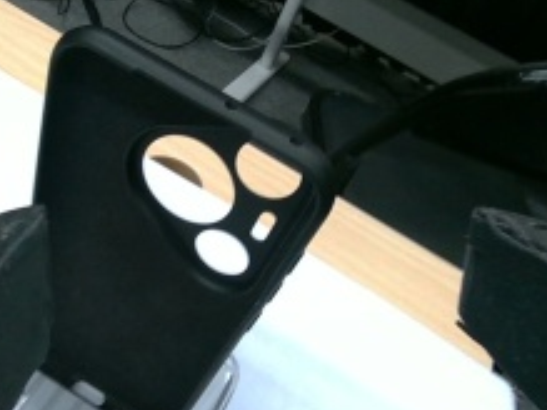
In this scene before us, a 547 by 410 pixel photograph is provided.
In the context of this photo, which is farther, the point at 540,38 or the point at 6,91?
the point at 540,38

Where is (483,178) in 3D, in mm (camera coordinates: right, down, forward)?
(365, -46, 1005)

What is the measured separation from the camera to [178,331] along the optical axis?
0.586ft

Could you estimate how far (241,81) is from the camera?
5.307 ft

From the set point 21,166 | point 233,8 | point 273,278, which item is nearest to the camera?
point 273,278

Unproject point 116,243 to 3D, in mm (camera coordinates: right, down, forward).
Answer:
(-49, 12, 163)

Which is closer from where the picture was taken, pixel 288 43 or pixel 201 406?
pixel 201 406

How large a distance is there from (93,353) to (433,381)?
0.203m

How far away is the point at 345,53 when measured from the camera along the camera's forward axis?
1.980 metres

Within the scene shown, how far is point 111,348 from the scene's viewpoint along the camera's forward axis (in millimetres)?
196

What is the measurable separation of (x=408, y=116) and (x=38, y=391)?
47.1 centimetres

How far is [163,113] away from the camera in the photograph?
13.2 cm

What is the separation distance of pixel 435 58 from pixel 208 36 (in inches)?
27.49

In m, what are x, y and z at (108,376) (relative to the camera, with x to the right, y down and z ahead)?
(-0.065, 0.068, 0.208)

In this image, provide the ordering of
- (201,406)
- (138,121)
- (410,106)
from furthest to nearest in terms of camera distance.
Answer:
(410,106)
(201,406)
(138,121)

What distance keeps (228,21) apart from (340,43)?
402 mm

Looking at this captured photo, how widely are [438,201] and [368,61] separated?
1.217 m

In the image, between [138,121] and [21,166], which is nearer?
[138,121]

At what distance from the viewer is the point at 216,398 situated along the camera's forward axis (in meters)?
0.258

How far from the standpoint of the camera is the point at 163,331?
7.13 inches

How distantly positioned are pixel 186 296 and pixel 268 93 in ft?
5.013

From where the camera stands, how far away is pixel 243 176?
1.323 ft

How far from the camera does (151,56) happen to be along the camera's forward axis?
128 millimetres
